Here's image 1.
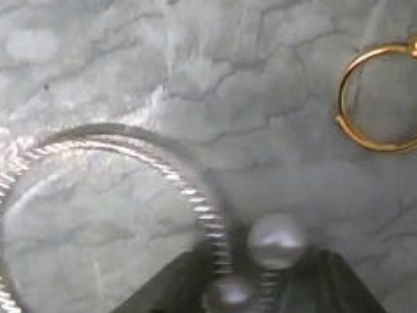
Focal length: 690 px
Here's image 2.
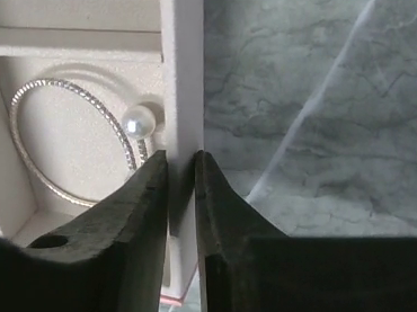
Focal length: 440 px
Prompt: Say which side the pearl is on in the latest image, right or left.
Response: left

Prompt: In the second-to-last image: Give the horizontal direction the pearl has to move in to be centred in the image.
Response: left

